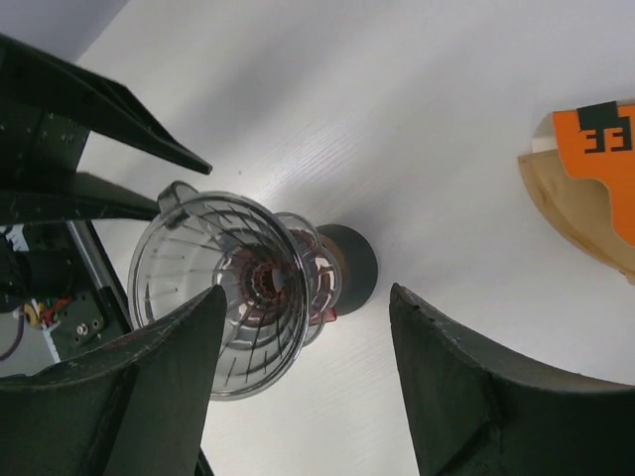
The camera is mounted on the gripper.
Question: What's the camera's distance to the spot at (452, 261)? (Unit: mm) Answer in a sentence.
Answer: In this image, the depth of the spot at (452, 261) is roughly 350 mm.

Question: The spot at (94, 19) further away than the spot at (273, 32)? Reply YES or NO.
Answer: YES

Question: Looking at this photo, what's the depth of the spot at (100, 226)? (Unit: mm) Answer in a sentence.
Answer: Looking through the camera, the spot at (100, 226) is about 508 mm away.

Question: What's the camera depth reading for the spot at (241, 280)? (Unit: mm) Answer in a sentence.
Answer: Measured from the camera, the spot at (241, 280) is 253 mm away.

